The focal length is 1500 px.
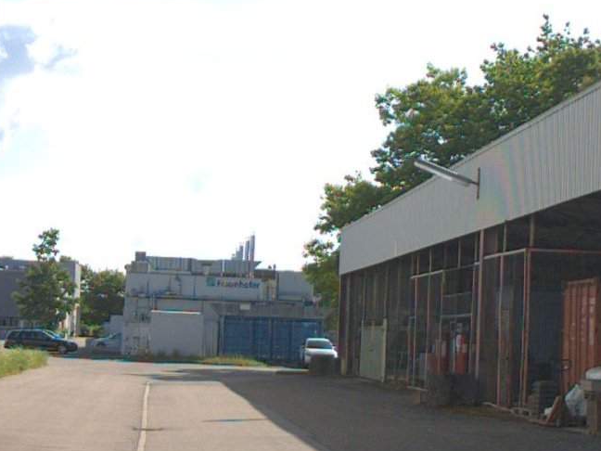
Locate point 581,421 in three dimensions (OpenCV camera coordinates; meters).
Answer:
(4.97, 3.33, 26.84)

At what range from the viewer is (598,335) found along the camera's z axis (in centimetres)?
2818

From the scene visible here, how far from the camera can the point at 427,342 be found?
140ft

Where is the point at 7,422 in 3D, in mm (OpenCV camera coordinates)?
(-4719, 3022, 23803)

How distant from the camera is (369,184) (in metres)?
73.2

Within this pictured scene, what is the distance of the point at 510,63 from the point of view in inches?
2833

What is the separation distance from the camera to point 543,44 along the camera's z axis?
7357cm

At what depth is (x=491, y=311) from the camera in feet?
113

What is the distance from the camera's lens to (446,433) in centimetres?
2393

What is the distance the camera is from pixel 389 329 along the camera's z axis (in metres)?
50.6

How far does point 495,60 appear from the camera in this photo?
71804 millimetres
